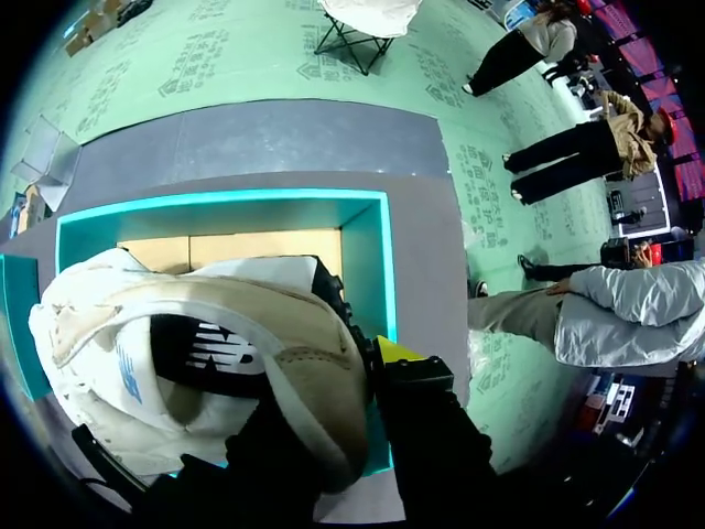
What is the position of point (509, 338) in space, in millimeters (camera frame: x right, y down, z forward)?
(1209, 679, 1486)

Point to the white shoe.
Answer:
(186,353)

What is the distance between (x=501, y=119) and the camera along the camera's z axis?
174.9 centimetres

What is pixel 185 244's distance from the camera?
0.25 metres

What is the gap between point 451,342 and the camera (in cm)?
37.9

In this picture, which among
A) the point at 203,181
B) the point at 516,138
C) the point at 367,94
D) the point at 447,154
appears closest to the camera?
the point at 203,181

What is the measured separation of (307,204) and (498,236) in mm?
1718

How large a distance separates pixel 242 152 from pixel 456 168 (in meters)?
1.34

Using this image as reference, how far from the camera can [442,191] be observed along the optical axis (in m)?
0.40

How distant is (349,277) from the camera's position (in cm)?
28.3

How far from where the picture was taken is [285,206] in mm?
191

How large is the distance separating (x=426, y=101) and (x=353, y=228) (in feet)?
5.54

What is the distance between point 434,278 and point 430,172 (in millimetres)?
1167

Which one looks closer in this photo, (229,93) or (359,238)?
(359,238)

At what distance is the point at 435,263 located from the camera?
0.38 metres

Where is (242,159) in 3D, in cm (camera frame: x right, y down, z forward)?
(-58.0, -47.7, 101.4)

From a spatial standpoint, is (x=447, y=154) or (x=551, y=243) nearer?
(x=447, y=154)

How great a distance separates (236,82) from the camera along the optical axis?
1.01 metres
